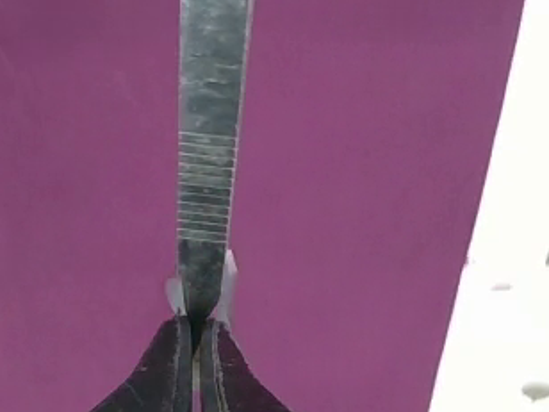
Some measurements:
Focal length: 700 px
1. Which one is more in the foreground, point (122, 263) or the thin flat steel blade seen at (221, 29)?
thin flat steel blade seen at (221, 29)
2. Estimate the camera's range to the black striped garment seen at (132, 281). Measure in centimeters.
Not in view
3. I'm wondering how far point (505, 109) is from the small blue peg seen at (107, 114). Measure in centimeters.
No small blue peg in this image
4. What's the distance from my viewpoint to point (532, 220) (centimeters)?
29.6
